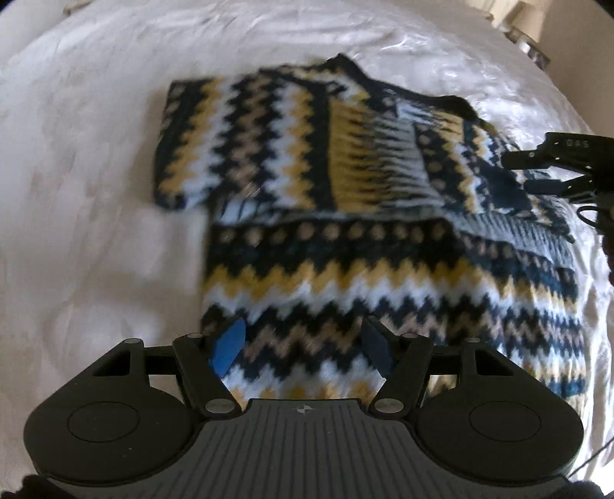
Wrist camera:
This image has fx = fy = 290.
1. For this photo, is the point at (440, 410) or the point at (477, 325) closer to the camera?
the point at (440, 410)
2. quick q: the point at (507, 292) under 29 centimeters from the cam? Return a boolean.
true
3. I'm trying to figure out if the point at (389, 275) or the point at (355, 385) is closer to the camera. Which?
the point at (355, 385)
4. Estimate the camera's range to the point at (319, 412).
5.9 centimeters
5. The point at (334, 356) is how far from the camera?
14.8 centimeters
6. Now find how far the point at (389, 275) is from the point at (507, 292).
11.4 centimeters
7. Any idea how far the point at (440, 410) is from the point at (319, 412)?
2.9 centimeters
